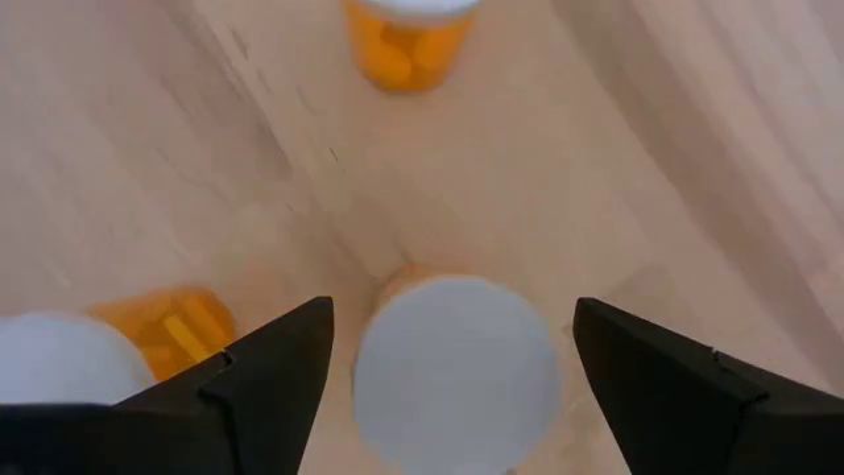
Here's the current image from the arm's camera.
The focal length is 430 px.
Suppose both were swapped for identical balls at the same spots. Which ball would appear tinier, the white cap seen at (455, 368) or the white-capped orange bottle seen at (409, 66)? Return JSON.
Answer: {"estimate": "the white-capped orange bottle"}
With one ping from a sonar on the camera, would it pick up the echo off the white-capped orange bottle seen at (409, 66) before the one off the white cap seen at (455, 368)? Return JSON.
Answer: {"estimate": "no"}
